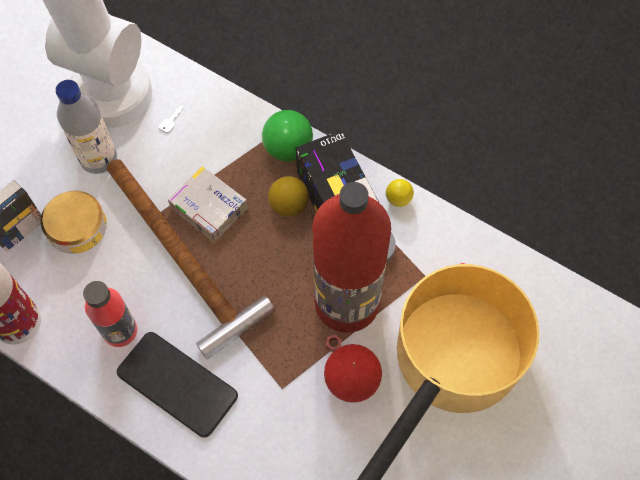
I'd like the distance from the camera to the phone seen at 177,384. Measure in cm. 114.1 cm.
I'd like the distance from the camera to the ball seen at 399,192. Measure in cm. 122.5 cm.
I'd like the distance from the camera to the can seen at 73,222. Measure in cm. 121.1 cm.
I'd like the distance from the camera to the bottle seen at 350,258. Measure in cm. 96.2 cm.
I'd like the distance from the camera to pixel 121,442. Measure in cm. 194.7 cm.
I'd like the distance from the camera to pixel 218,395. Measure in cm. 113.5 cm.
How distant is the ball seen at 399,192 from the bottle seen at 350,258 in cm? 28.7 cm.
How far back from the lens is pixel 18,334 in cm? 114.8 cm.
